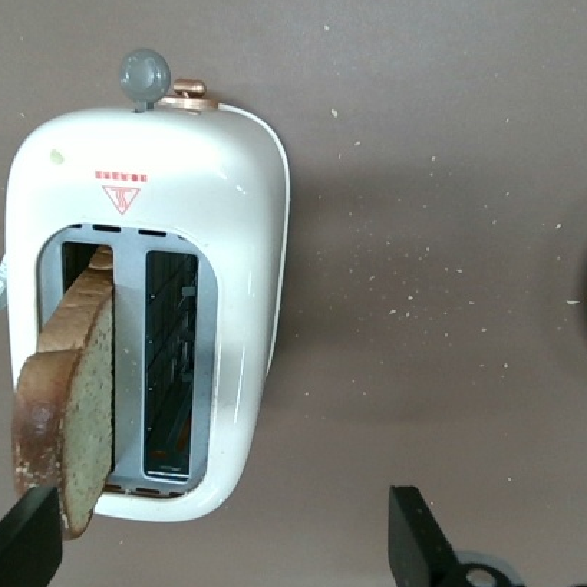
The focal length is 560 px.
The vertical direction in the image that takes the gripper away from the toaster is down.
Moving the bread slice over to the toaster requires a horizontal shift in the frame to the right.
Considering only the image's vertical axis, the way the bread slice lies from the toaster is down.
